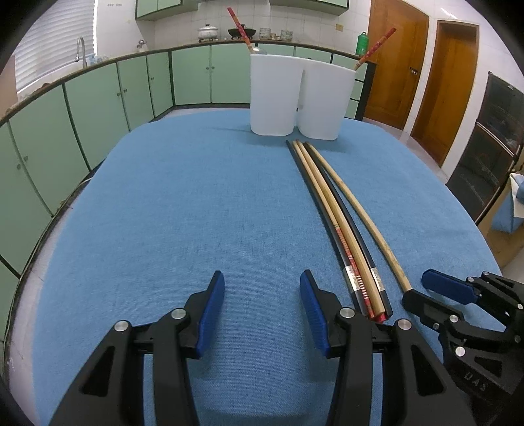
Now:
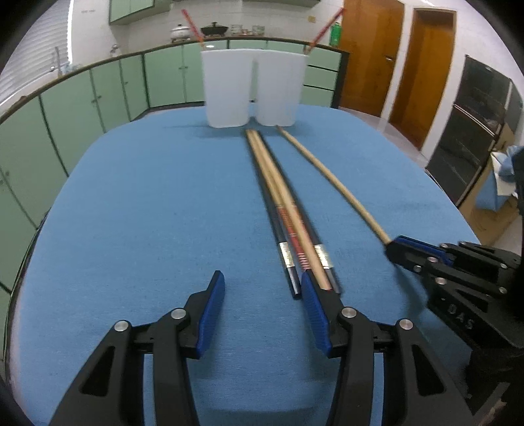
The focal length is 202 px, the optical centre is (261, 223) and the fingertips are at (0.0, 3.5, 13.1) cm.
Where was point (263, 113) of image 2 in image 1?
[308, 124]
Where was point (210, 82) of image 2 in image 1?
[257, 87]
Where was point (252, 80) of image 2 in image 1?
[300, 90]
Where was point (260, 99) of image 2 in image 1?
[306, 110]
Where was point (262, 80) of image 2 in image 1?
[310, 90]
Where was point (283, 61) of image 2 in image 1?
[332, 74]
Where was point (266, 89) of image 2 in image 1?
[312, 100]
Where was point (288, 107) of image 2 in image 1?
[333, 120]
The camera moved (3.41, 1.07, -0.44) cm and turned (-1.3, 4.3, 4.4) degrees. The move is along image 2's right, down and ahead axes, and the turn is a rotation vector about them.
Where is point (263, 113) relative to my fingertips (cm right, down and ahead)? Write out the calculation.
Same point in image 1: (308, 124)
Lens distortion: too large to triangulate
Estimated depth ~ 27.4 cm
Right of the camera ~ 0.3 cm
Down from the camera ~ -16.7 cm
From the fingertips = (right, down, depth) - fingertips = (0.3, -16.7, 27.4) - (0.0, 3.5, 13.1) = (0.3, -20.2, 14.3) cm
Would the fingertips close on that exact spot? no
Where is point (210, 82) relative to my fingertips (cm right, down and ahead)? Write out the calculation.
Same point in image 1: (257, 87)
Lens distortion: too large to triangulate
Estimated depth ~ 21.7 cm
Right of the camera ~ -6.9 cm
Down from the camera ~ -19.1 cm
From the fingertips = (right, down, depth) - fingertips = (-6.9, -19.1, 21.7) - (0.0, 3.5, 13.1) = (-6.9, -22.6, 8.6) cm
Would the fingertips close on that exact spot? no
